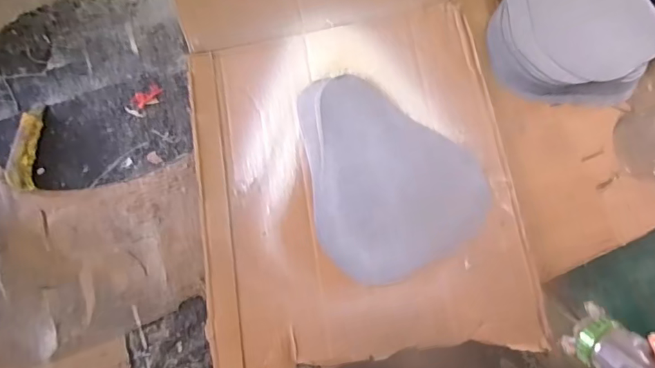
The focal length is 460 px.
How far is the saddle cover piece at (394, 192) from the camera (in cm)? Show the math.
Opposite edges: (363, 78), (363, 284)
Actual size ≈ 31.7 cm
Size in pixels = 284 − 78 = 206 px
Depth = focal length × actual size / size in pixels = 460 × 31.7 / 206 = 70.8 cm
